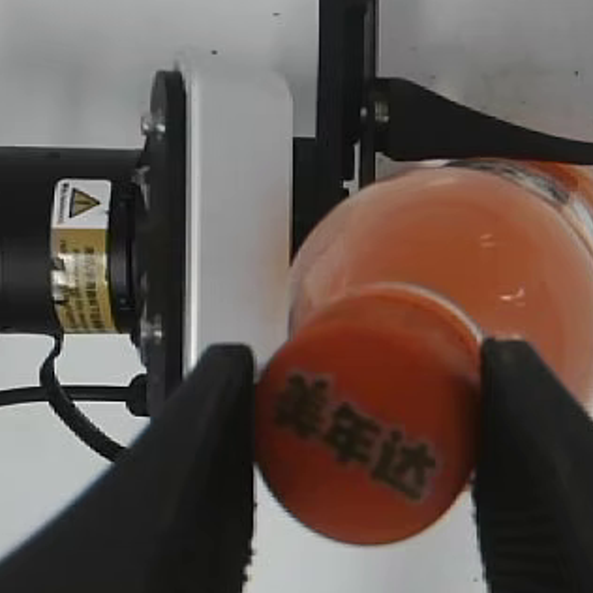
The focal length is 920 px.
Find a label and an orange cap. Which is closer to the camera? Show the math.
Label: pixel (81, 293), depth ≈ 25.5 cm
Orange cap: pixel (368, 396), depth ≈ 11.2 cm
Compare the depths: 11.2 < 25.5
Closer to the camera: orange cap
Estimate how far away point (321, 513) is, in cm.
11.2
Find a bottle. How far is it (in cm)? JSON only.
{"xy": [447, 256], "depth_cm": 15.2}
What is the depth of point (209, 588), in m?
0.086
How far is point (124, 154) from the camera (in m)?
0.269
